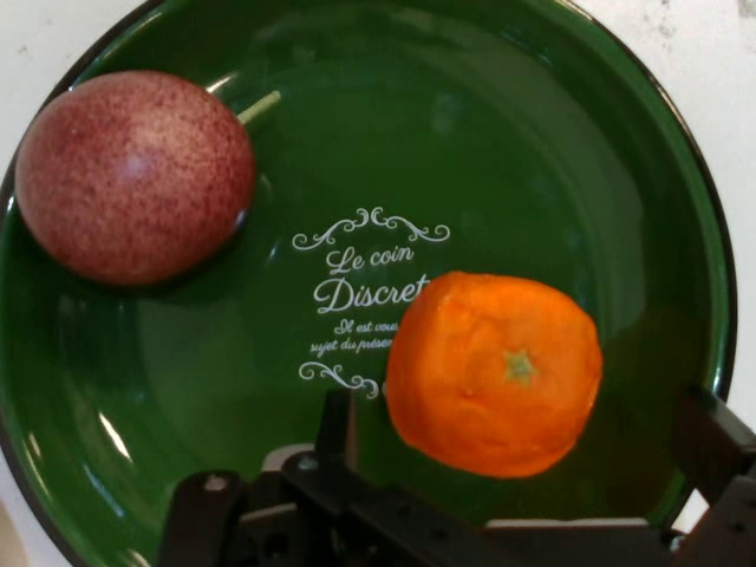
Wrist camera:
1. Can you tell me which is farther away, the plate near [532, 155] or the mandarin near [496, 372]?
The plate lies farther out.
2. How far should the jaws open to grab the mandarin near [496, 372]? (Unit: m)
Roughly 0.063 m.
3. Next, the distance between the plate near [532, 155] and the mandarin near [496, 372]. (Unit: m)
My estimate is 0.091 m.
